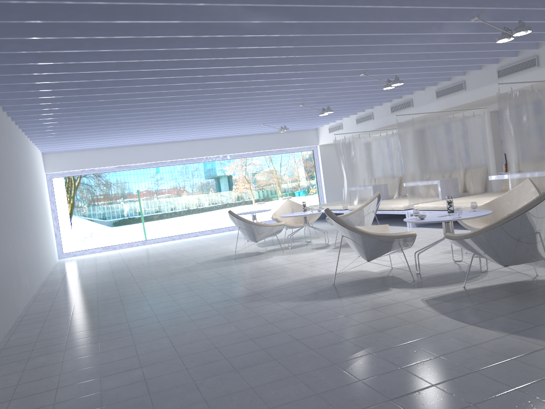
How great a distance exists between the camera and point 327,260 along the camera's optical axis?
19.9ft

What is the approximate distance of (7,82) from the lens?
4904mm

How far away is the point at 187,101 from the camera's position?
7324 mm

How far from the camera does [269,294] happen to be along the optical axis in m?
4.60

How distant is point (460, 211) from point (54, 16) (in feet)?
12.2

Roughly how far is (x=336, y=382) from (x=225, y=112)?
22.3 feet

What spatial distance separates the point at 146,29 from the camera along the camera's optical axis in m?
4.04

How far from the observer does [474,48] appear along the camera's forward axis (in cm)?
621

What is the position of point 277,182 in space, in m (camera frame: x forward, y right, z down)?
(14.67, 0.16, -0.69)

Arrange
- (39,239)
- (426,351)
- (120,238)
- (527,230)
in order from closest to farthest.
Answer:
(426,351) → (527,230) → (39,239) → (120,238)

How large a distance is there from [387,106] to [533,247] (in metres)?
7.00

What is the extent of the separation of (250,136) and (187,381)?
1019cm

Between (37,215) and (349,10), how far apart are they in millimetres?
6416

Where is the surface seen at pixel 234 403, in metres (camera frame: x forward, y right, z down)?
(2.34, -0.19, 0.99)

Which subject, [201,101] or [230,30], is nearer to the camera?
[230,30]

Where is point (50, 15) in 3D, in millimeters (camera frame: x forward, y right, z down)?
(3460, -1625, -1387)

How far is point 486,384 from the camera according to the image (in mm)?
2201

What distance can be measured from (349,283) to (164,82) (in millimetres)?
3315

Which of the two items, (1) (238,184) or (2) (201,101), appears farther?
(1) (238,184)

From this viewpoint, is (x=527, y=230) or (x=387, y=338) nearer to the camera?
(x=387, y=338)

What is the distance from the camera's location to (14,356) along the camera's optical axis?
3.66 m

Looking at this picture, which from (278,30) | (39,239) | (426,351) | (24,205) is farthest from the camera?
(39,239)

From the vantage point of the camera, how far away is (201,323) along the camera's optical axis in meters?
3.88
